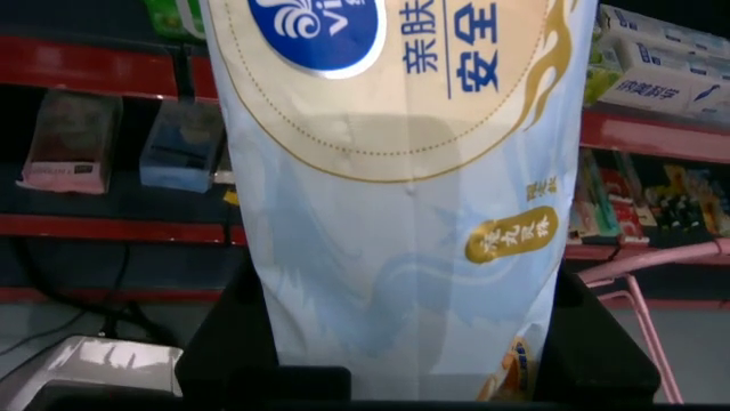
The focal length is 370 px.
The point at x=35, y=299 and the point at x=623, y=82: which is further from the camera? Use a full sentence.
As for the point at x=35, y=299 and the point at x=623, y=82, the farther away is the point at x=35, y=299.
Is the point at x=208, y=298 in excess of 66 centimeters from the lens? (yes/no)
Yes.
Could you estimate how far the point at x=89, y=306 is from the camera? Round it. Use a full sentence.
The distance from the camera to the point at x=89, y=306 comes out to 102 centimeters.
Looking at this photo, what's the depth of the point at x=70, y=330? Round it. Use a full sentence.
The depth of the point at x=70, y=330 is 104 centimeters.
I want to know how far the point at x=699, y=113 is from the point at x=89, y=306. Round it. Use a full sentence.
The straight-line distance between the point at x=699, y=113 and the point at x=89, y=306 is 130 centimeters.
Give me the depth of the point at x=172, y=71. Round it. Use a full sentence.
The distance between the lens and the point at x=172, y=71 is 34 centimeters.
the depth at the point at x=699, y=113? Round it. Use a full sentence.
The point at x=699, y=113 lies at roughly 43 centimeters from the camera.
